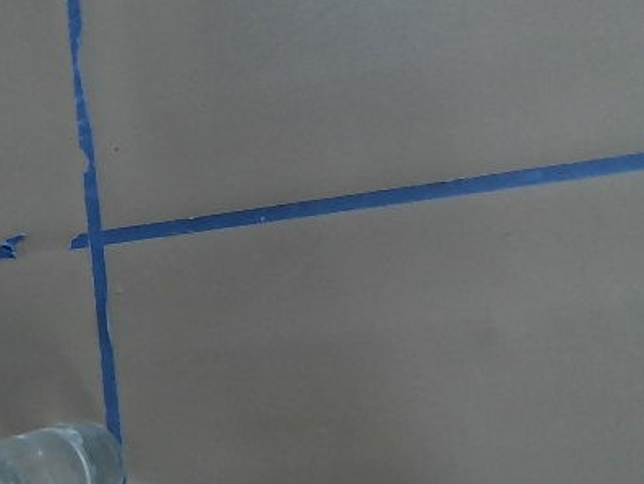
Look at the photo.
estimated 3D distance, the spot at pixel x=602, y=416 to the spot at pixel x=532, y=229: 11.7 cm.
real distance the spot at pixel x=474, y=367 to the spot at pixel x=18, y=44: 37.1 cm.
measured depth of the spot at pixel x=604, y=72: 46.9 cm.
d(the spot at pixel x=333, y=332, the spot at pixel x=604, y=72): 22.5 cm.
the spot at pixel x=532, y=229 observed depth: 46.4 cm.
